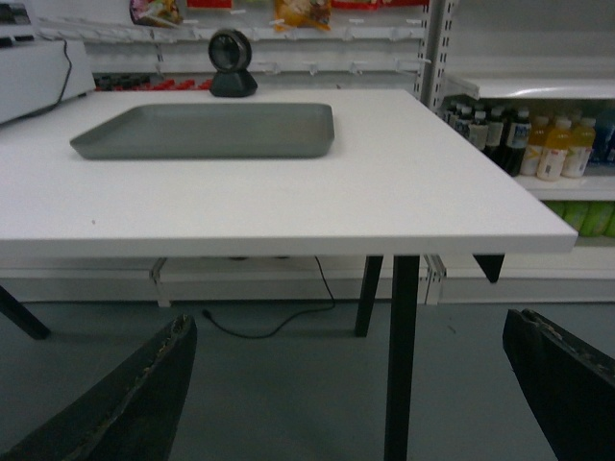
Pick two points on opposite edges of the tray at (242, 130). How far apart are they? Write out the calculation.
True size ≈ 35.5 cm
Edges: (85, 131), (332, 130)
Apparent size = √((332 − 85)² + (131 − 130)²) = 247 px
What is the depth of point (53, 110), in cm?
74.9
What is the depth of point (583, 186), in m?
1.174
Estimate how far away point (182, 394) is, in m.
0.092
